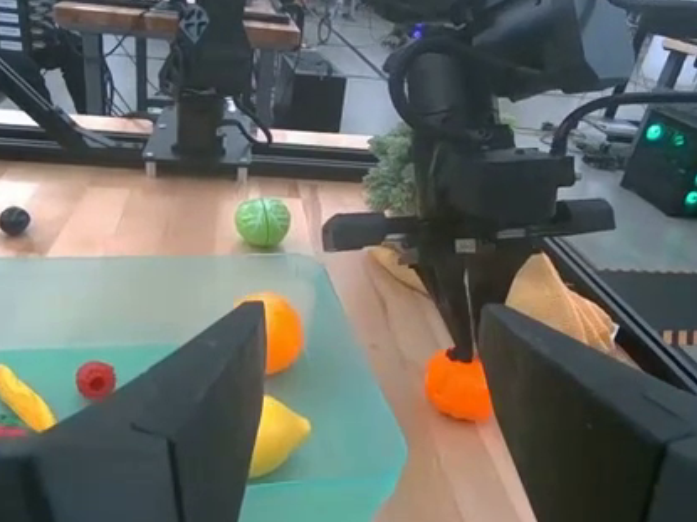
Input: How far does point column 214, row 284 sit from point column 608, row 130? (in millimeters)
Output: That's roughly 4174 millimeters.
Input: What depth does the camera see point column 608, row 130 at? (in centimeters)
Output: 394.3 centimeters, roughly.
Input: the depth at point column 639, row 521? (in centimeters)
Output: Somewhere near 6.3 centimeters.
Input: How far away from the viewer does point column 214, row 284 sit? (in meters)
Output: Somewhere near 0.370 meters.
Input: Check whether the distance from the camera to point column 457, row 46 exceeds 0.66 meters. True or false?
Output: false
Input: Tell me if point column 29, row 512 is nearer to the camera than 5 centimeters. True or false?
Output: true
